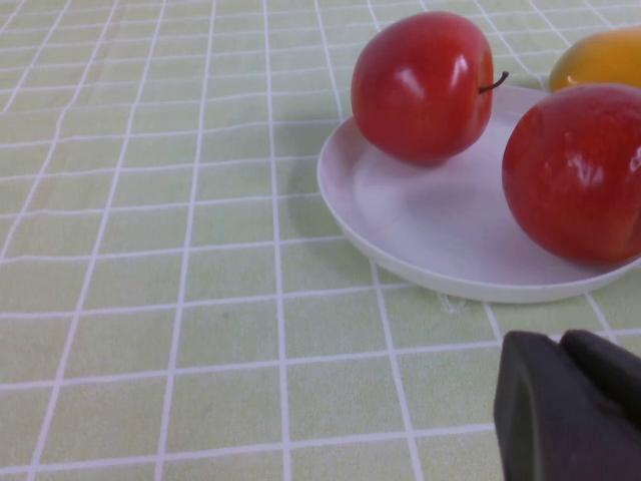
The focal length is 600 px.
Q1. How far back from the lens is the white plate located at <421, 230>? Reply in plain English. (Use 'can't see it' if it's out of view.)
A1. Looks like 317mm.

